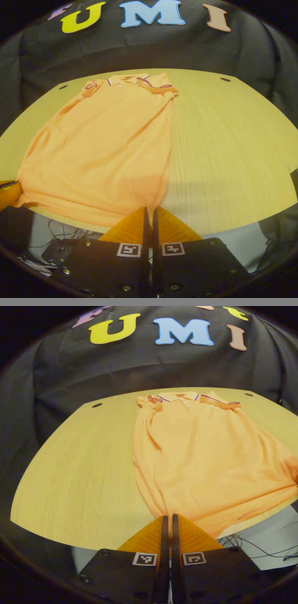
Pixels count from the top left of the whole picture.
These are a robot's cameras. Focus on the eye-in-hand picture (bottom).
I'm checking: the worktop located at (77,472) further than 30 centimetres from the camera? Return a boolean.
False

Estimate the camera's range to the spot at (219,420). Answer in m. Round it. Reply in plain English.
From where the picture was taken, the spot at (219,420) is about 0.33 metres away.

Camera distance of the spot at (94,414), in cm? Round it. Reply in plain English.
The spot at (94,414) is at a depth of 52 centimetres.

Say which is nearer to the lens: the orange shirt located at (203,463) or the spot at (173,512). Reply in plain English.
The orange shirt located at (203,463) and the spot at (173,512) differ in depth, and the closer of them is the spot at (173,512).

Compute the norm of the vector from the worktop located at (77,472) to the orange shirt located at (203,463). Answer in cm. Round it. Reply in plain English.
The segment joining the worktop located at (77,472) and the orange shirt located at (203,463) has a length of 25 centimetres.

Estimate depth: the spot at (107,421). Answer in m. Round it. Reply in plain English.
The depth of the spot at (107,421) is 0.43 metres.

